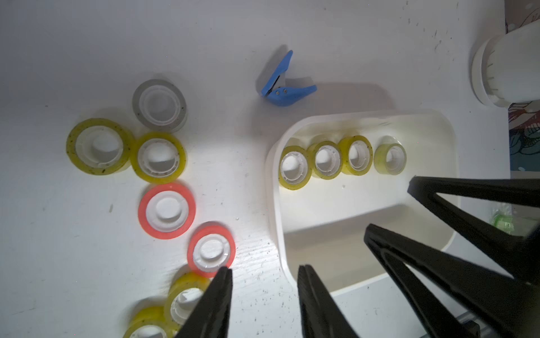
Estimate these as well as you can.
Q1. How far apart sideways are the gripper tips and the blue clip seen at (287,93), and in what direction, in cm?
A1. right: 2.2

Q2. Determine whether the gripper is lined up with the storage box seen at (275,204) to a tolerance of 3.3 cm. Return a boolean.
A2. true

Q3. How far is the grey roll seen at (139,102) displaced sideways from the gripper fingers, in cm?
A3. left: 12.1

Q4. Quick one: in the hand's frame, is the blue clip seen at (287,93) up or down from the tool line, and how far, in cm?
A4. up: 5.9

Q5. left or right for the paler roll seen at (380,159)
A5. right

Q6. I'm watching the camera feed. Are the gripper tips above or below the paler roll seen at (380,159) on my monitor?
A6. below

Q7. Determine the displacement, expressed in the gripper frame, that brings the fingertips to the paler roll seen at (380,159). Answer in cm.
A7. right: 15.8, down: 2.4 and forward: 17.8

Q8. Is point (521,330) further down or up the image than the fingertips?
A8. down

